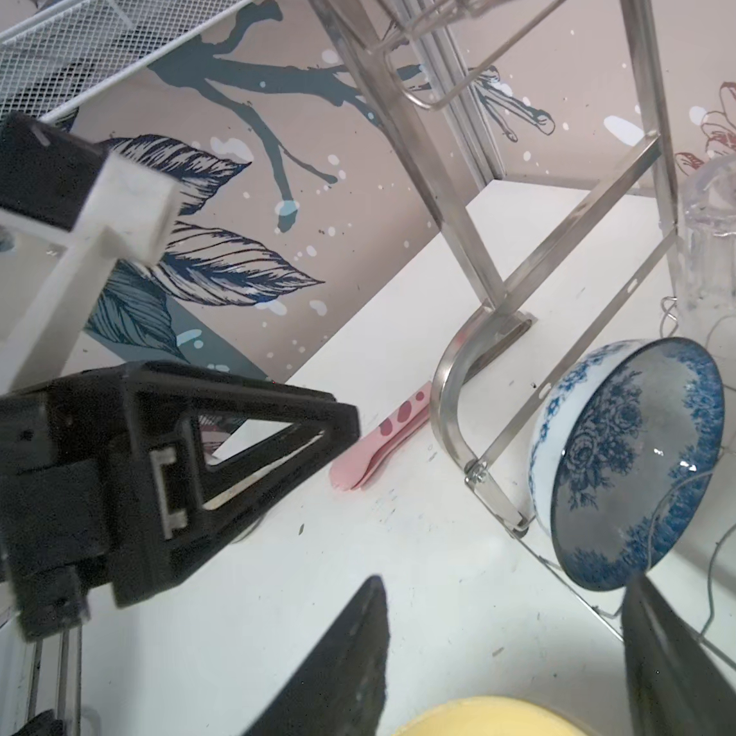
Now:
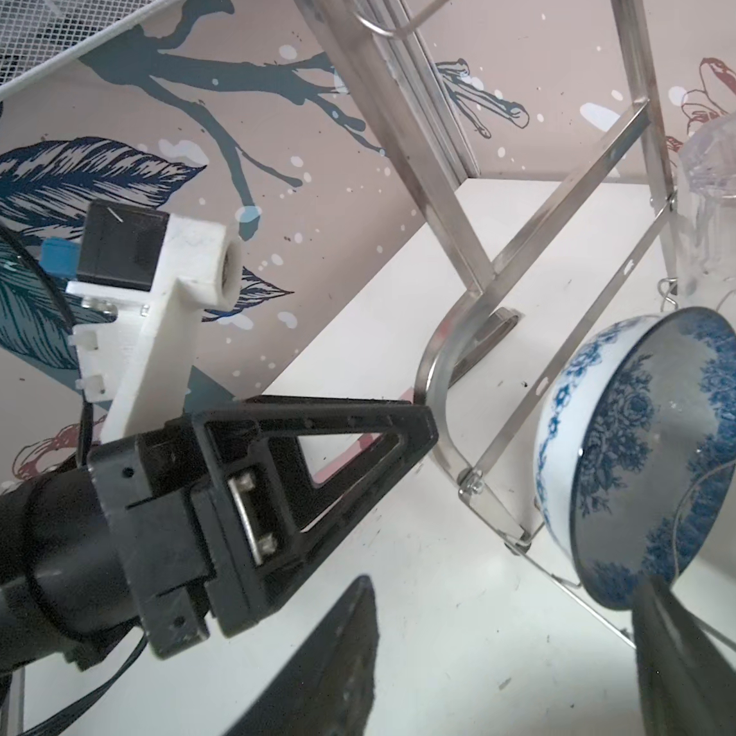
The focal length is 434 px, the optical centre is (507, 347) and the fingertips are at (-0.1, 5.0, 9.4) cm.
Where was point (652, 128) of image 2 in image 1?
[663, 159]
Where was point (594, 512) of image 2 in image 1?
[582, 506]
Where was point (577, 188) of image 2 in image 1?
[591, 211]
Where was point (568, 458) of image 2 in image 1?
[553, 460]
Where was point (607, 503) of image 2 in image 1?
[594, 500]
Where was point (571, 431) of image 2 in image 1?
[557, 438]
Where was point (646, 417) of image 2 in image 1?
[635, 426]
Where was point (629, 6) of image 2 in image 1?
[645, 51]
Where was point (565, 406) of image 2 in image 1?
[554, 415]
